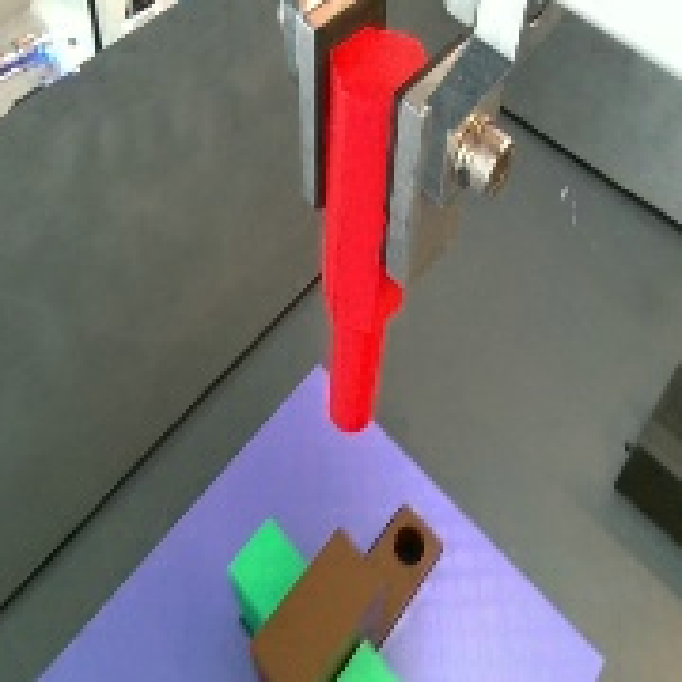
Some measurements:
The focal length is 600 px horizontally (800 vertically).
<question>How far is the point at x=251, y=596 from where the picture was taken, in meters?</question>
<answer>0.298m</answer>
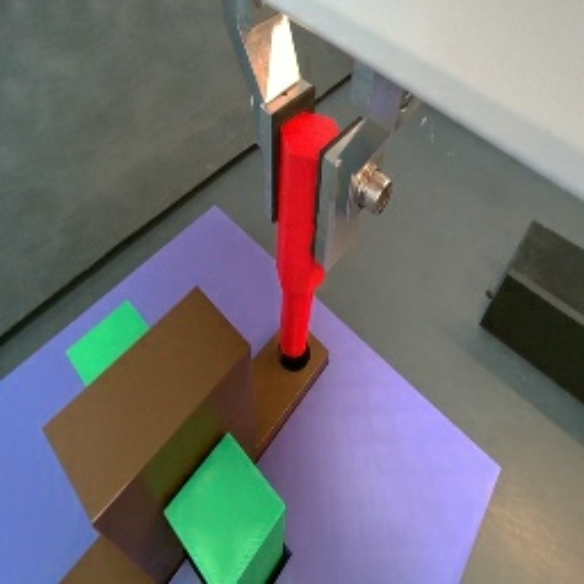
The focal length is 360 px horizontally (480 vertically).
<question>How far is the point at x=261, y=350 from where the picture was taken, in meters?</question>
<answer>0.206m</answer>
